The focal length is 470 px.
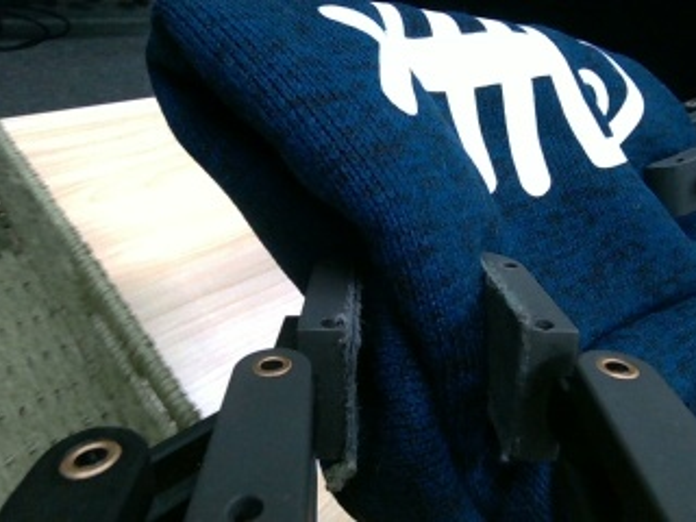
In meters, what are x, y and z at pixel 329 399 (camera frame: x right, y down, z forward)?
(-0.003, 0.022, 0.076)

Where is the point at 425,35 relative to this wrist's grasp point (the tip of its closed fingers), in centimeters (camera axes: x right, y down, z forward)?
(0.4, -6.5, 0.7)

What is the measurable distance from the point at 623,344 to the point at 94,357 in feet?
0.87

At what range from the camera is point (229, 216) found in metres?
0.40

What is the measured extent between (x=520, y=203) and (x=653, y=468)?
9.3 cm

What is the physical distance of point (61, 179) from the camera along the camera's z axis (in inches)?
14.71

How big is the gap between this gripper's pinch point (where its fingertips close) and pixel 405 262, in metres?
0.03

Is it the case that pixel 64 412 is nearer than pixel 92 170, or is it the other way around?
pixel 64 412

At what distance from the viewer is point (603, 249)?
0.479 feet

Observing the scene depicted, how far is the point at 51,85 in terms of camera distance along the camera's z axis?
4.996 ft

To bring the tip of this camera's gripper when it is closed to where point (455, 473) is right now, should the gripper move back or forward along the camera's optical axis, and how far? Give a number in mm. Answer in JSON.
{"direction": "back", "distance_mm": 24}

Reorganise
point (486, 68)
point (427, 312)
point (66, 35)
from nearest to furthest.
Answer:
1. point (427, 312)
2. point (486, 68)
3. point (66, 35)

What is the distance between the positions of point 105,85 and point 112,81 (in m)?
0.04

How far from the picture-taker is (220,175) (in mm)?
99

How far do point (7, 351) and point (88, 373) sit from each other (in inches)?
1.74

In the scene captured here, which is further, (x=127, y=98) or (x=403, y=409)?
(x=127, y=98)

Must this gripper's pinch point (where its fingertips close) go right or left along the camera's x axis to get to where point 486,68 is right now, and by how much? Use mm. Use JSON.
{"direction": "right", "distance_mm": 22}

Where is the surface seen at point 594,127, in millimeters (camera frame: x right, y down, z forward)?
(84, -45, 155)

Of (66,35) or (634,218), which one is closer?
(634,218)

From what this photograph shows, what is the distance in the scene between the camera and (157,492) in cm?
6.5

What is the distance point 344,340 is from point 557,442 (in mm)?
39

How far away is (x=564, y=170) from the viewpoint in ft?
0.47

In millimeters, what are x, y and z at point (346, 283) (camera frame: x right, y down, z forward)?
(0, 4, 89)

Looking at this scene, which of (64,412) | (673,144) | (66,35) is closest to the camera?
(673,144)

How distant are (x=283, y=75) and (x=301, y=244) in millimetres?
35

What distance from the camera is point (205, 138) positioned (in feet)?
0.32

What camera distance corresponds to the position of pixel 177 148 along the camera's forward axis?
43.7 cm
